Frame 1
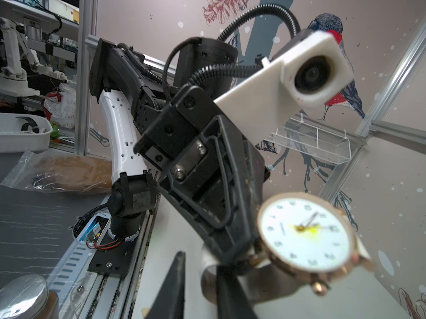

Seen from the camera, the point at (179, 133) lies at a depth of 12.9 centimeters.
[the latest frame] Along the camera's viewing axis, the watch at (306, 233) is 6.4 centimeters out.
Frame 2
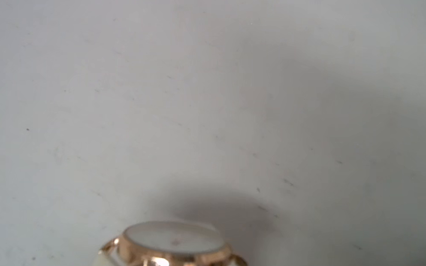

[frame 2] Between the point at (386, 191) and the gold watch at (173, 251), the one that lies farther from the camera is the point at (386, 191).
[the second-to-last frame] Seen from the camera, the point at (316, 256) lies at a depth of 5.8 centimeters.
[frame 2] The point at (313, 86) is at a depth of 13.5 centimeters.
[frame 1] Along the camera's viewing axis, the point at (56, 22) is 56.1 centimeters out.
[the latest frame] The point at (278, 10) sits 15.3 centimeters from the camera.
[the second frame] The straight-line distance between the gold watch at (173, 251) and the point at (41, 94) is 8.5 centimeters.
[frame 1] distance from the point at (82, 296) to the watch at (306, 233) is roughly 38.1 centimeters
